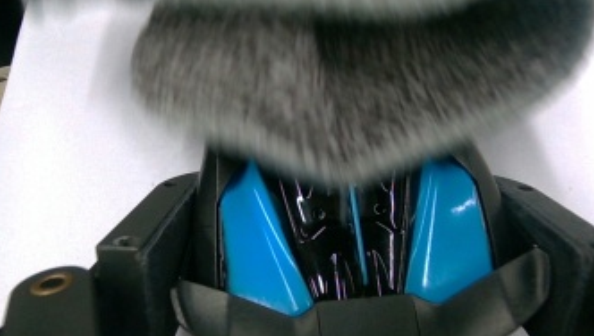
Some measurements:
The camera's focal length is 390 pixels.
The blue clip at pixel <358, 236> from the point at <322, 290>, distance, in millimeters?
Roughly 12 millimeters in a straight line.
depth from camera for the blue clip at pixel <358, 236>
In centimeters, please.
The depth is 7.1 centimeters.
